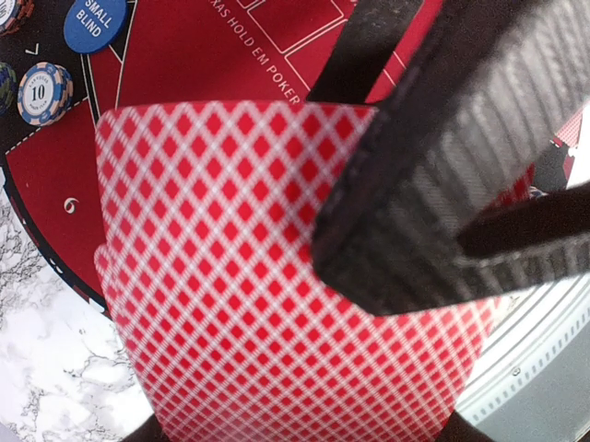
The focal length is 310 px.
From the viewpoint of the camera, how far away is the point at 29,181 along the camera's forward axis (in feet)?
0.53

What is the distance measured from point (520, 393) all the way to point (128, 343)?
0.40 meters

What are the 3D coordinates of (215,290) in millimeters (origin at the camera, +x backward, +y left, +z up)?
(-43, 12, -9)

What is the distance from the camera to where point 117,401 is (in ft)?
0.72

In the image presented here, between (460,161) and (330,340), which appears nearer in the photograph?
(460,161)

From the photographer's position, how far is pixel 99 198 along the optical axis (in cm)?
17.1

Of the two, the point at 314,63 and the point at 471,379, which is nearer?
the point at 314,63

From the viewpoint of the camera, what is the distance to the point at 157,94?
0.520 feet

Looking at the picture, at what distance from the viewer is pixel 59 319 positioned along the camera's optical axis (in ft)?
0.64

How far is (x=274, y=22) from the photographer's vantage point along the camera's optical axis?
0.501 feet

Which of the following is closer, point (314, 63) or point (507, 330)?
point (314, 63)

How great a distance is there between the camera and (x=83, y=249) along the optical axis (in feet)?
0.59

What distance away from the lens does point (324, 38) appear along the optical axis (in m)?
0.16

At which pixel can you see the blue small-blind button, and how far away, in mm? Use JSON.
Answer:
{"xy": [98, 23], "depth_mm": 137}

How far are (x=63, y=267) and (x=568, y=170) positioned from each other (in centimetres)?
40.6

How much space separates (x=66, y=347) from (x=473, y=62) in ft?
1.00

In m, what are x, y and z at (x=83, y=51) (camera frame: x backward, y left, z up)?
(-0.141, 0.136, 0.111)
